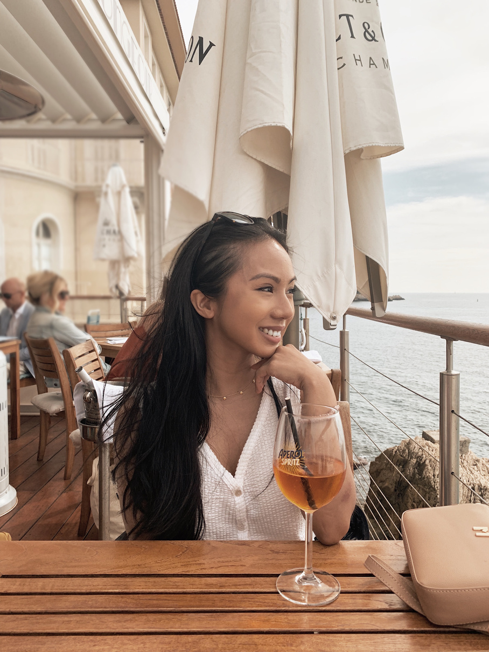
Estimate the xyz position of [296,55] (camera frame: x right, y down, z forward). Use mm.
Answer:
(142, -737, 1363)

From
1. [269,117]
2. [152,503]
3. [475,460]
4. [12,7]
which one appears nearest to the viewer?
[152,503]

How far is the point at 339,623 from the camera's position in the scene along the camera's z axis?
1.80 feet

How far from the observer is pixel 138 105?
360 centimetres

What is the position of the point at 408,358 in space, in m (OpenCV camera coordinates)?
(0.80, 0.16, 2.43)

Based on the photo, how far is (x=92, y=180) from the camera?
560 cm

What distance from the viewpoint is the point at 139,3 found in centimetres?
400

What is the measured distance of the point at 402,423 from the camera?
240 centimetres

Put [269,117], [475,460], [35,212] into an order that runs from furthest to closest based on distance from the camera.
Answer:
[35,212] > [475,460] > [269,117]

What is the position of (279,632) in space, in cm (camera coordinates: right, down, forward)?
(4, 33, 53)

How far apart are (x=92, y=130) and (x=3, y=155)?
4.38ft

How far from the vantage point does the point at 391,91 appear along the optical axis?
1365 millimetres

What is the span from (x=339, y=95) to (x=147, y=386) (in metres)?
0.93

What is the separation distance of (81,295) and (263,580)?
5.32m

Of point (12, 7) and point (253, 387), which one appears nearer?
point (253, 387)

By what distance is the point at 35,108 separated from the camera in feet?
6.44

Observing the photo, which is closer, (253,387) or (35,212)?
(253,387)

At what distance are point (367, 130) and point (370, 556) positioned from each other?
1073 millimetres

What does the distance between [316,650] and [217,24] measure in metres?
1.47

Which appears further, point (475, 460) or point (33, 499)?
point (33, 499)

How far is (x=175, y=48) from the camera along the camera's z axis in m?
4.65

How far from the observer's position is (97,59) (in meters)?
2.94

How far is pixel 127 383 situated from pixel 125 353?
0.93 m
